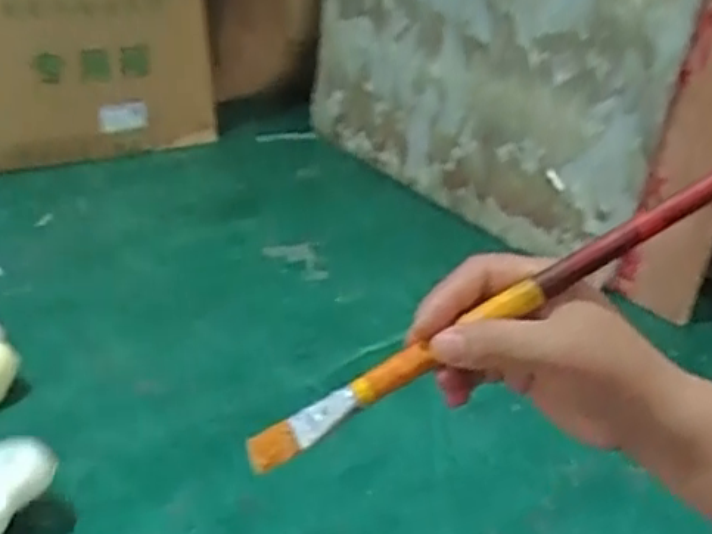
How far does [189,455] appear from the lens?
1210 millimetres

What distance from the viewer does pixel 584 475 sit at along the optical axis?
1102 millimetres

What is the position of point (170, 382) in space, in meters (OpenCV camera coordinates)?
(-0.309, 0.193, 1.388)

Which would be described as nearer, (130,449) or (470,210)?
(130,449)

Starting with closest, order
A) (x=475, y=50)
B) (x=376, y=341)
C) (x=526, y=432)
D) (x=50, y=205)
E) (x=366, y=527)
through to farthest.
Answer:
(x=366, y=527) → (x=526, y=432) → (x=376, y=341) → (x=475, y=50) → (x=50, y=205)

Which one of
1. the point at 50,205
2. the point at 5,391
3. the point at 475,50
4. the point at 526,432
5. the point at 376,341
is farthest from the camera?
the point at 50,205

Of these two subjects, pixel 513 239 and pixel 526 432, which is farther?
pixel 513 239

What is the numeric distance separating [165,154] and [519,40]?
3.653 feet

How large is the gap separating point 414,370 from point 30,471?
72.1 centimetres

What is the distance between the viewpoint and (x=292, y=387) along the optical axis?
4.450 ft

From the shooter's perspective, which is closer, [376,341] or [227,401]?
[227,401]

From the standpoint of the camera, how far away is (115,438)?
3.912 ft

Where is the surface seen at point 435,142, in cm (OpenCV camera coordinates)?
(19.6, -30.6, 204.3)

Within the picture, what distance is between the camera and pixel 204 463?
118.1 centimetres

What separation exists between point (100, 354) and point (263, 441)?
3.398ft

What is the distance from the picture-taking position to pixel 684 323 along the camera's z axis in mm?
1439

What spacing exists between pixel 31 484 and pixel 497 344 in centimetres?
76.1

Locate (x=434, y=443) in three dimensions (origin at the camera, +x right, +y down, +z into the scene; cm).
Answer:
(10.6, 23.8, 112.3)

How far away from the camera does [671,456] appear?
379mm

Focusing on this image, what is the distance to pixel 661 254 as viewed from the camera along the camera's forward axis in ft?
4.875

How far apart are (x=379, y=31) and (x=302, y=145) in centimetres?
41.2

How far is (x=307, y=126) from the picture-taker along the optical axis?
2370mm

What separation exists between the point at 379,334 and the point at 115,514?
554 millimetres
